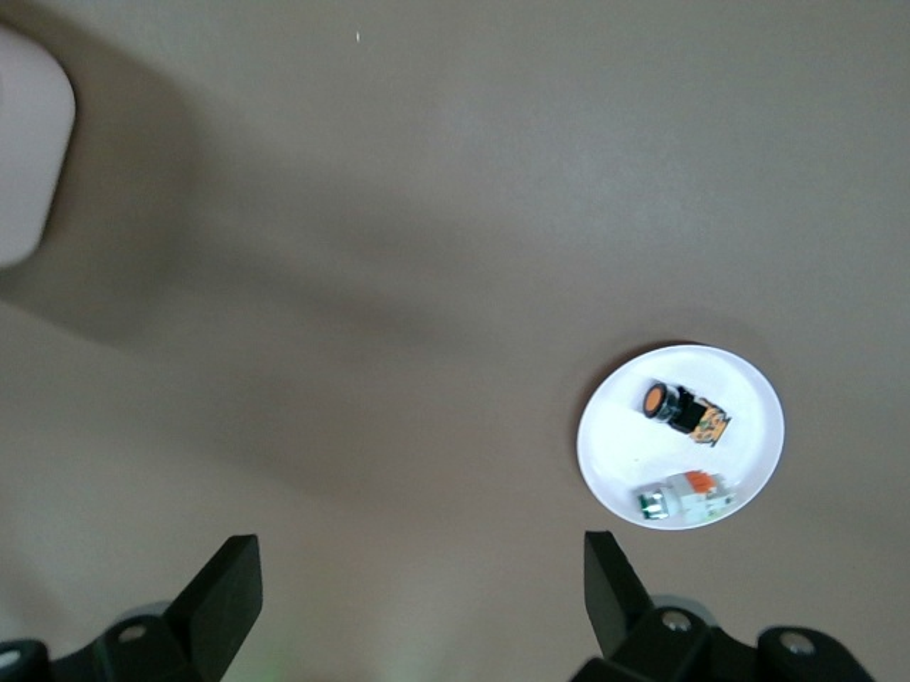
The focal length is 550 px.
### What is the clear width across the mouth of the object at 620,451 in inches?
6.9

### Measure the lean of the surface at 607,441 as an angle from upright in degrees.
84

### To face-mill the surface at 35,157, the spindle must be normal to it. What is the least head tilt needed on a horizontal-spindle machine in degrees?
9

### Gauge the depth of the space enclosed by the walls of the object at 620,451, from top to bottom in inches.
0.6

